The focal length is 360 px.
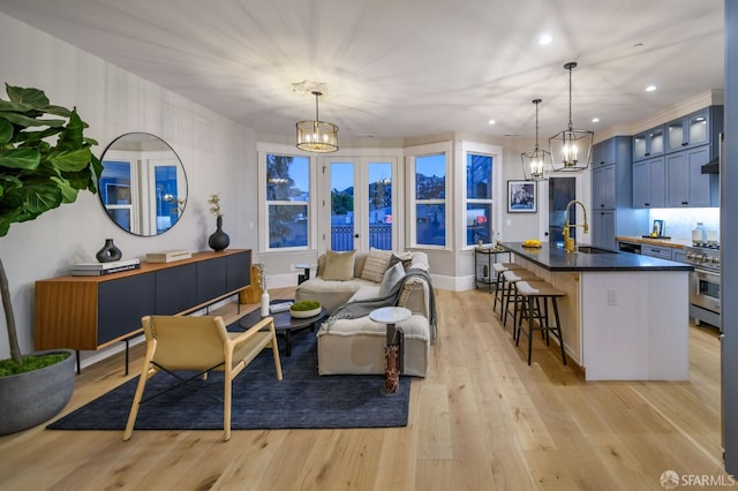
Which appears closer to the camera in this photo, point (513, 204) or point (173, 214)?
point (173, 214)

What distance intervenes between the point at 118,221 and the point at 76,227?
436 mm

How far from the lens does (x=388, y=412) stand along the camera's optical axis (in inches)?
94.5

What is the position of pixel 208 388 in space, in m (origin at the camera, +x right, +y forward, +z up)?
(-1.24, 2.77, -1.10)

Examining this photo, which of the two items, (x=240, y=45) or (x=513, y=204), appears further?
(x=513, y=204)

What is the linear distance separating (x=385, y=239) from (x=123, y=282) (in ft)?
15.3

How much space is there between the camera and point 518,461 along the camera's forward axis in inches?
75.3

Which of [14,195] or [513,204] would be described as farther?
[513,204]

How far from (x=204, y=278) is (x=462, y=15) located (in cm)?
364

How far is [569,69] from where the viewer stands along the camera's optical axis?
3.67 meters

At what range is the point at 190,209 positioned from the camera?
188 inches

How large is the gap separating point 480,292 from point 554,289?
2.92m

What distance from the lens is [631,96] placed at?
4.54 m

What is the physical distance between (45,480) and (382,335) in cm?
212

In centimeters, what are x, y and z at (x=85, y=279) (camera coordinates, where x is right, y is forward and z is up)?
(-222, 282, -27)

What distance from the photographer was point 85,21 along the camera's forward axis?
279 cm

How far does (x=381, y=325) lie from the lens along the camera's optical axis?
9.75 feet

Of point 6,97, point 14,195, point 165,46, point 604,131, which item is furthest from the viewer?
point 604,131

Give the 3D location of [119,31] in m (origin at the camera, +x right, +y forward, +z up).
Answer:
(-2.04, 2.95, 1.75)

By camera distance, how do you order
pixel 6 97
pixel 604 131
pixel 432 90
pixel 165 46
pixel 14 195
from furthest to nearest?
pixel 604 131 > pixel 432 90 > pixel 165 46 > pixel 6 97 > pixel 14 195

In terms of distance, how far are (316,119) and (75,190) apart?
3546mm

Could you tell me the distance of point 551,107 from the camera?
4.98 meters

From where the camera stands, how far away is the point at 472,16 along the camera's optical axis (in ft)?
8.96
